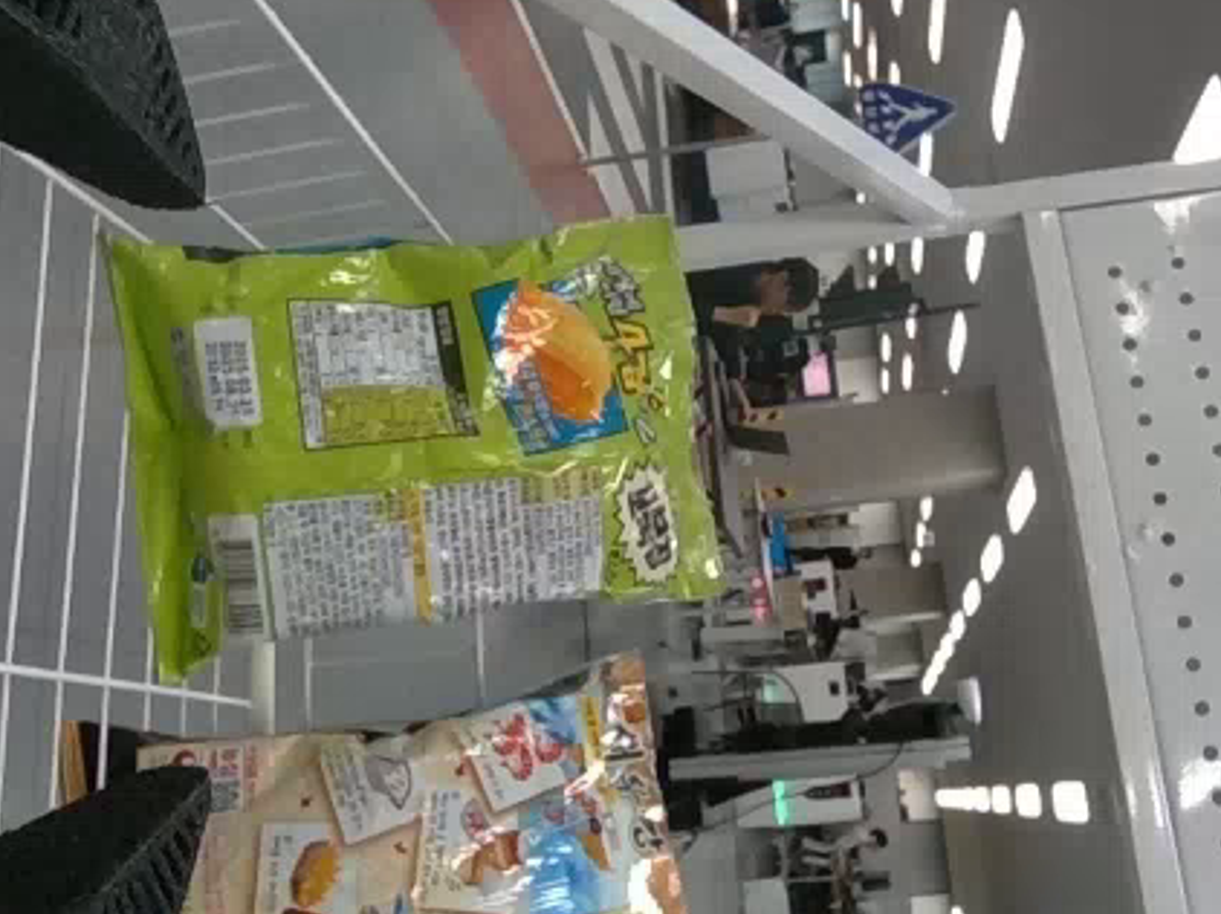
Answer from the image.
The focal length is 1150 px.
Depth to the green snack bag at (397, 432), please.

Depth: 42.6 centimetres.

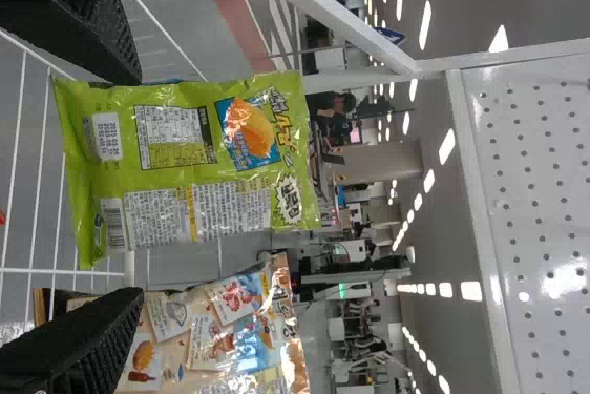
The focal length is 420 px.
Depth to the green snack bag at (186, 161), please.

Depth: 36.4 centimetres.

